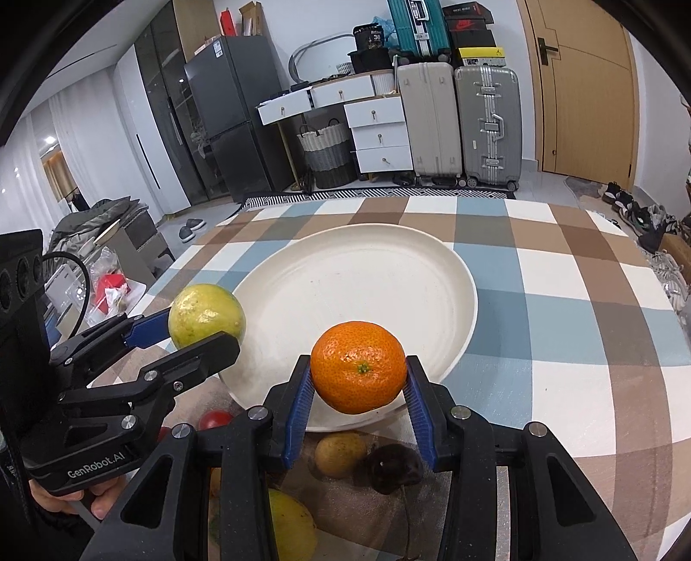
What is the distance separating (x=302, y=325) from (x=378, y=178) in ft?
5.437

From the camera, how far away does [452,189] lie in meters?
1.365

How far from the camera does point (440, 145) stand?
49.41 inches

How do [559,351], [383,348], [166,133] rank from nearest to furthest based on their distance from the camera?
1. [383,348]
2. [559,351]
3. [166,133]

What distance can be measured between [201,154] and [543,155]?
2.837 meters

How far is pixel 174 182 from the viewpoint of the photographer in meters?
2.177

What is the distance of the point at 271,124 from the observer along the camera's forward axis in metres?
1.560

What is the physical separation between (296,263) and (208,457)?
0.695 ft

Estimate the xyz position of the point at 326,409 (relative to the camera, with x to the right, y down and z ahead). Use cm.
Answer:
(-1.9, 6.5, 14.6)

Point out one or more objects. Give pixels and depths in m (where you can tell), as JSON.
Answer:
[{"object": "yellow-green fruit", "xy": [289, 526]}, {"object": "orange mandarin", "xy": [358, 374], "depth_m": 0.097}, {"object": "small brown fruit", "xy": [340, 453], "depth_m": 0.111}, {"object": "dark cherry", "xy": [395, 468], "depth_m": 0.102}]

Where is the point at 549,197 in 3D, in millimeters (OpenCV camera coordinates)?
(1090, -581, 1144)

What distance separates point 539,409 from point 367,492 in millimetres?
108

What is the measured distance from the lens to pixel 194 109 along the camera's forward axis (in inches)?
59.78

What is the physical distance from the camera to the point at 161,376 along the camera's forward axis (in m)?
0.088

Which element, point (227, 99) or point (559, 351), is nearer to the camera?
point (559, 351)

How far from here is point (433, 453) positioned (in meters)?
0.066

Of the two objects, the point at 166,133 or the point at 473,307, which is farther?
the point at 166,133

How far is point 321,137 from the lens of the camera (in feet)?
4.691
